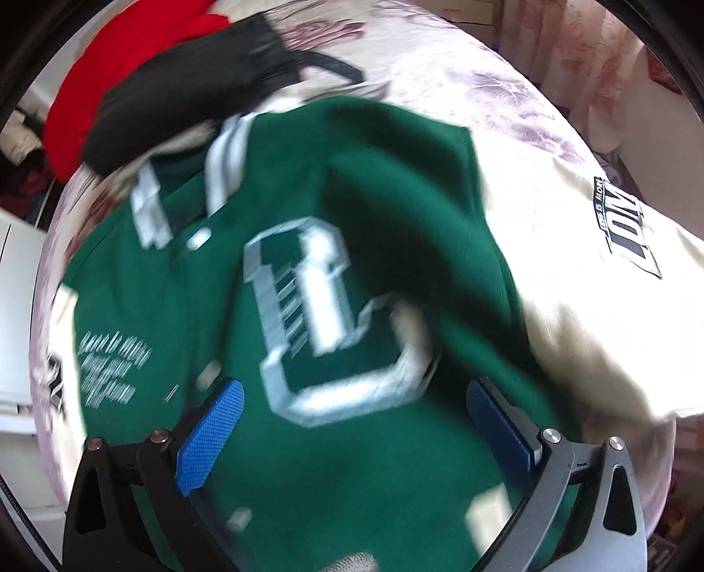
Q1. closest to cam between the spot at pixel (247, 298) and the spot at pixel (510, 424)?
A1. spot at pixel (510, 424)

Q2. I'd like to know the distance between the spot at pixel (194, 128) and the spot at pixel (221, 242). Give it in mm. Leave out the unit.
A2. 147

Q3. please estimate depth for the spot at pixel (229, 252)
Give it in mm. Leave out the unit.
A3. 223

Q4. Tell me the distance from the viewpoint to the spot at pixel (221, 242). Give it in mm. Leave out the unit.
A4. 226

